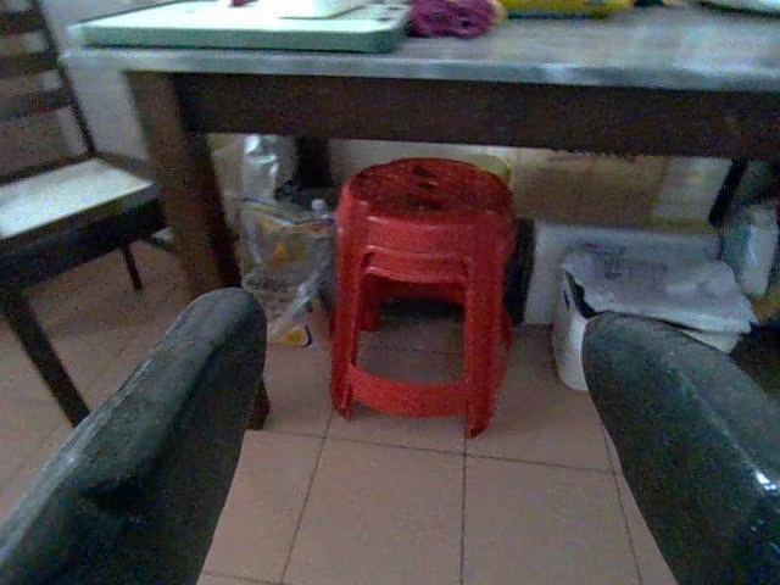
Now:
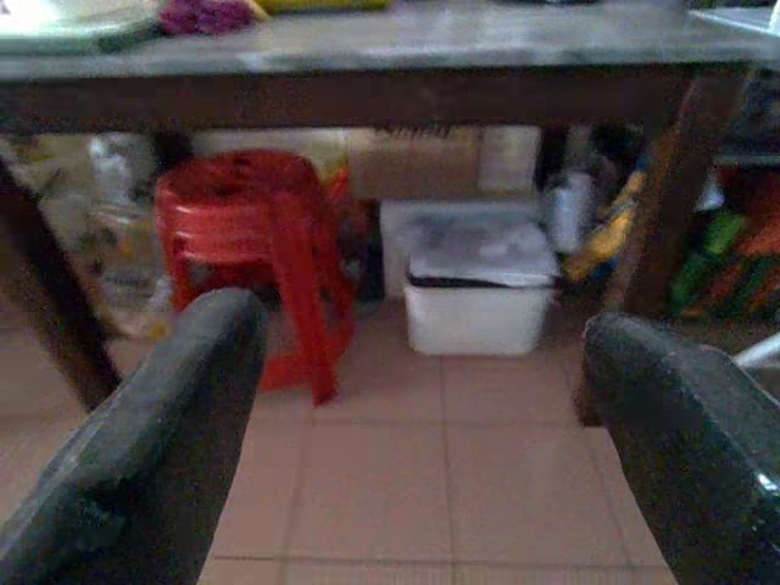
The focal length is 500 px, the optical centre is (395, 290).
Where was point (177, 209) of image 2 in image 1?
[371, 219]
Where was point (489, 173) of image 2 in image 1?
[665, 202]
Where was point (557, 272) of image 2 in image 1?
[753, 319]
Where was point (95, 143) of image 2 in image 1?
[252, 140]
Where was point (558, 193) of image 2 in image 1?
[747, 230]
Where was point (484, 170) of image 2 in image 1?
[659, 198]
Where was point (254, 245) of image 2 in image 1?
[450, 266]
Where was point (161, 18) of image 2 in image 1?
[416, 17]
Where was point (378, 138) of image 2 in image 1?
[556, 156]
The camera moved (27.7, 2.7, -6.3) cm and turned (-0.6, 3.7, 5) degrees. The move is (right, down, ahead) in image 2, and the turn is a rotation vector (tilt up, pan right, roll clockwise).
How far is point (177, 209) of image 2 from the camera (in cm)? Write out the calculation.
Match in image 1: (371, 219)
Lens distortion: small
With the camera's turn undone = (371, 219) rotated by (0.6, -3.7, -5) degrees = (332, 217)
Disparity in x = 332 - 177 = 155 px
Pixels from centre = 332 - 395 = -63 px
Depth = (focal length × move right - pixels from centre × move ahead) / disparity = (500 × 27.7 - (-63) × (-6.3)) / 155 = (13850 - 396.9) / 155 = 13453.1 / 155 = 86.8 cm
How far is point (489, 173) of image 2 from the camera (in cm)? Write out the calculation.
Match in image 1: (665, 202)
Lens distortion: small
With the camera's turn undone = (665, 202) rotated by (0.6, -3.7, -5) degrees = (617, 178)
Disparity in x = 617 - 489 = 128 px
Pixels from centre = 617 - 395 = 222 px
Depth = (focal length × move right - pixels from centre × move ahead) / disparity = (500 × 27.7 - 222 × (-6.3)) / 128 = (13850 - (-1398.6)) / 128 = 15248.6 / 128 = 119.1 cm
